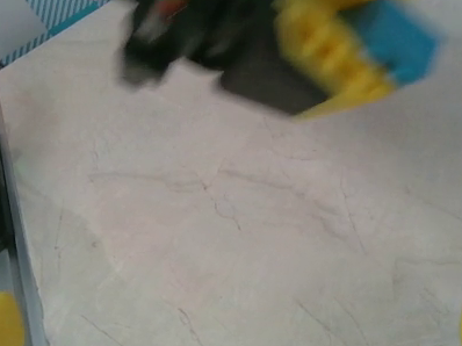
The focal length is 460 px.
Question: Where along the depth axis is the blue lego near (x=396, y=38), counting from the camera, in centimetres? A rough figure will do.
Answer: Roughly 17 centimetres.

